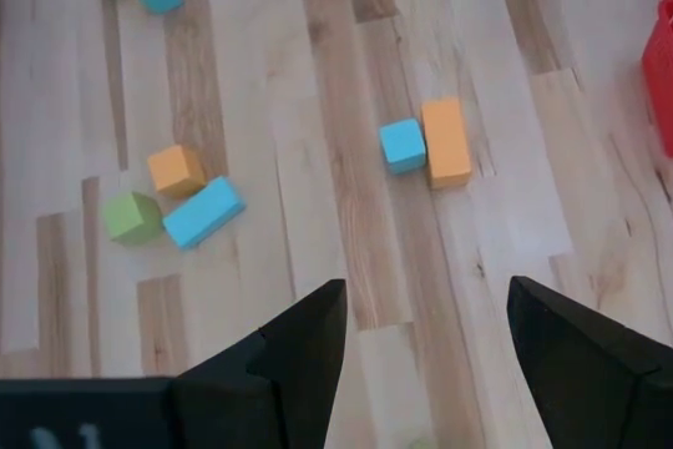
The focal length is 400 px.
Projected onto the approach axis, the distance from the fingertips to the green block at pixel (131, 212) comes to 20.1 cm.
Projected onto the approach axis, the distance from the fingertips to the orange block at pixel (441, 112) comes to 22.1 cm.
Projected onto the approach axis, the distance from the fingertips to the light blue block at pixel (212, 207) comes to 21.1 cm.
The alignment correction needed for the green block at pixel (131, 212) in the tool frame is 21.4 cm left and 4.2 cm down.
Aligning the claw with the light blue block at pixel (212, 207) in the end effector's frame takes 15.5 cm left and 4.2 cm down.
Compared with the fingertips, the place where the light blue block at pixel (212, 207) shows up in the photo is higher.
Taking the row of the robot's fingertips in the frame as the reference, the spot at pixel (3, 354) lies below it.
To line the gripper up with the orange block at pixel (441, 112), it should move 2.7 cm right and 3.1 cm up.
